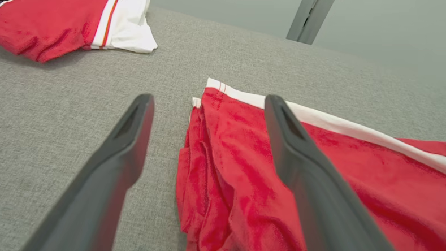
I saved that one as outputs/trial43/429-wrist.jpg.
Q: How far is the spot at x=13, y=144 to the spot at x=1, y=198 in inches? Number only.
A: 1.6
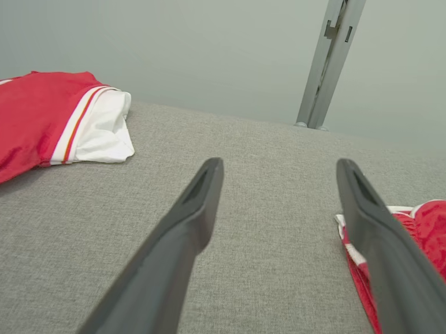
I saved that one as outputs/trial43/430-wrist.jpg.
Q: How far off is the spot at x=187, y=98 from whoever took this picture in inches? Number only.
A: 28.4
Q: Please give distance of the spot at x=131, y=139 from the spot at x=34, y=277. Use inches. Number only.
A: 6.9
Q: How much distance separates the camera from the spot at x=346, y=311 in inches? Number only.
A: 7.5
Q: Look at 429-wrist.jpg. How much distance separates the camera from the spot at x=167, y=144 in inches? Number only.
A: 8.5
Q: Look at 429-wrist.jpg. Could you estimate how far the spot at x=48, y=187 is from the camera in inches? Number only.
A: 6.7
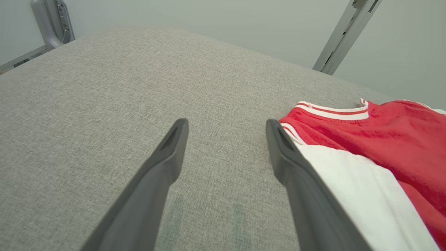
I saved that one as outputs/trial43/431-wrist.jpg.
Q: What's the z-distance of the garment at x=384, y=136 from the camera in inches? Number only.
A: 8.3
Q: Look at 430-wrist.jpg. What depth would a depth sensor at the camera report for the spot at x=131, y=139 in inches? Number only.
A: 13.4
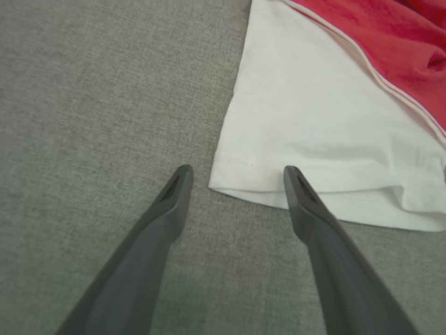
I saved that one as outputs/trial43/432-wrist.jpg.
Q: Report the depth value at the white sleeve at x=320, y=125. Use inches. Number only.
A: 4.7
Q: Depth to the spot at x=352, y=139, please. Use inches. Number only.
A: 4.7
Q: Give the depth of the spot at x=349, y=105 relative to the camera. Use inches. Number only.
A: 4.9
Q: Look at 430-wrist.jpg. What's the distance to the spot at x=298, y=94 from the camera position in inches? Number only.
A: 27.2
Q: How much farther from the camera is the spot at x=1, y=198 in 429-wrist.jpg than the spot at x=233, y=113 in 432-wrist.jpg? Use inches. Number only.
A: 1.9
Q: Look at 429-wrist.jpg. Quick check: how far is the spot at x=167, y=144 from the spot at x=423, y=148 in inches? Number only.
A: 8.9
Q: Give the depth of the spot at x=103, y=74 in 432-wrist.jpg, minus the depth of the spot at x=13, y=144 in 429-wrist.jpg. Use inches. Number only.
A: -3.0
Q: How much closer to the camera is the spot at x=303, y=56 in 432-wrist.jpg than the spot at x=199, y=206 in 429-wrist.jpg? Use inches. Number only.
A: 1.9
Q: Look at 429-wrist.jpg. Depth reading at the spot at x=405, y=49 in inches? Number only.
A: 29.5
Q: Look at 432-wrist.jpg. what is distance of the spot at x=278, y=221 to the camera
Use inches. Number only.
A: 4.2
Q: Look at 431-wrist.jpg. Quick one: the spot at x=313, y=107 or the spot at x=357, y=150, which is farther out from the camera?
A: spot at x=313, y=107
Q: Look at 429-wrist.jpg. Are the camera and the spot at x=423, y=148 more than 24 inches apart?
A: no
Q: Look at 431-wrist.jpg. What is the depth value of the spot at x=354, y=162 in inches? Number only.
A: 7.1
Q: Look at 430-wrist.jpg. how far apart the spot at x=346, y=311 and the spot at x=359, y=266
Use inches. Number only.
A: 1.4
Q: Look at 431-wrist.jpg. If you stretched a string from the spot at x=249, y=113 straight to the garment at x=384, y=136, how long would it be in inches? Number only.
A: 6.0
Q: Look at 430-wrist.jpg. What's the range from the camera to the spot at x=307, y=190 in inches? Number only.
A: 11.4
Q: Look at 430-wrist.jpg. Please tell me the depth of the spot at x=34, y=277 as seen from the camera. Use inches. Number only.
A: 7.9
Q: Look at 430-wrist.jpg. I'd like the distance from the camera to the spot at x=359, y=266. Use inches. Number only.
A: 8.1
